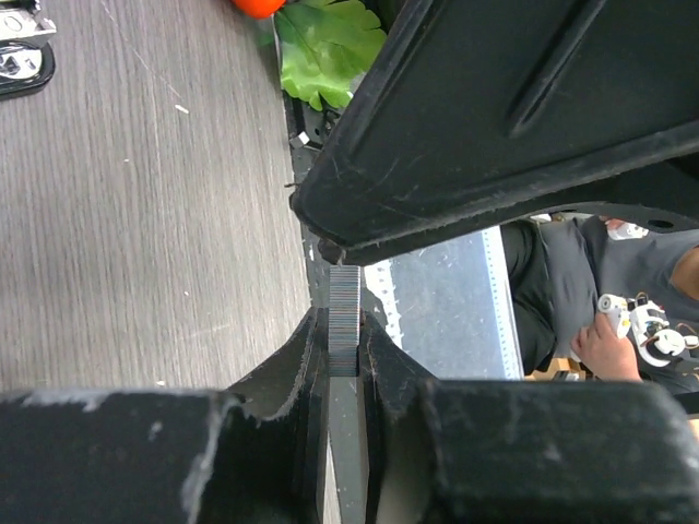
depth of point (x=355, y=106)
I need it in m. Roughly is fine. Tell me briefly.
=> Looks like 0.07 m.
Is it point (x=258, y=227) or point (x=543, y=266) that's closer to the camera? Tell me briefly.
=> Point (x=258, y=227) is the nearer one.
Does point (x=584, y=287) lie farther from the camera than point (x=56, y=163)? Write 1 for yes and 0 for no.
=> 1
